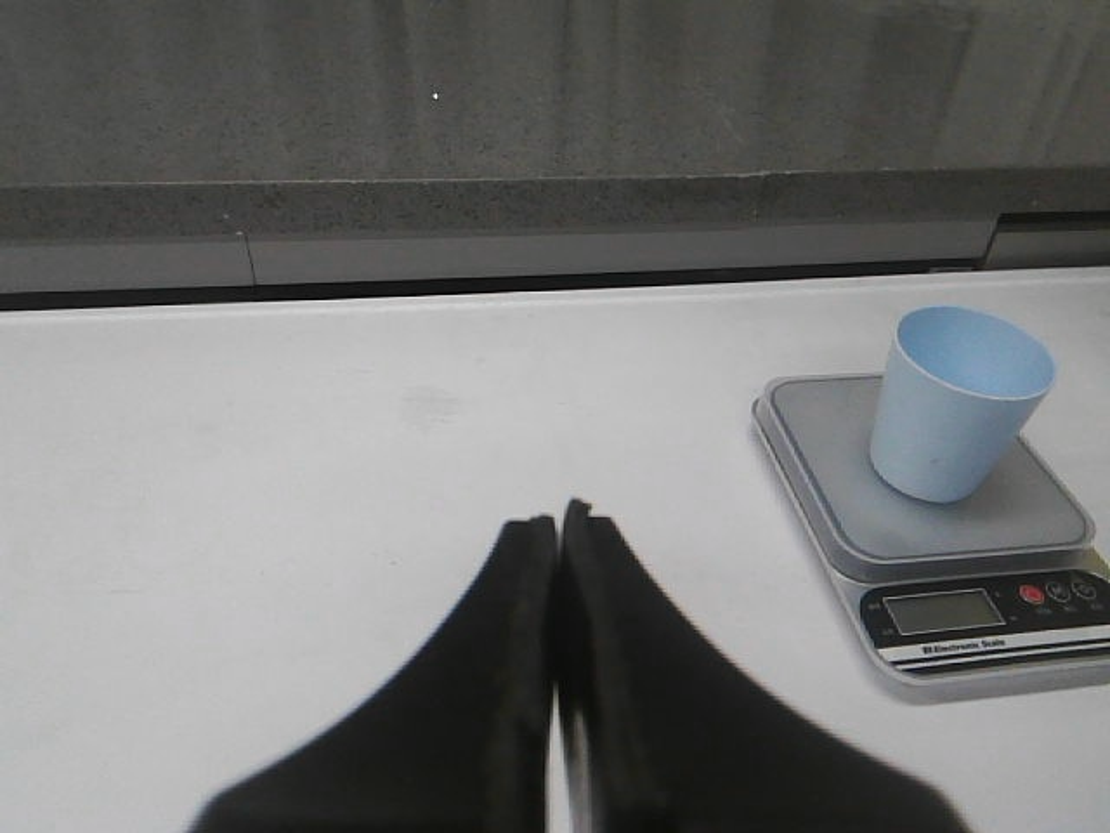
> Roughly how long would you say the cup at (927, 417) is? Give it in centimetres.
About 10.0 cm.
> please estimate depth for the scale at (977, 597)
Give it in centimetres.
Somewhere near 42.3 cm.
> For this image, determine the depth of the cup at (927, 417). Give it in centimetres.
Looks like 41.3 cm.
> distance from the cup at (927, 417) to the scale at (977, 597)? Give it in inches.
Around 3.7 in.
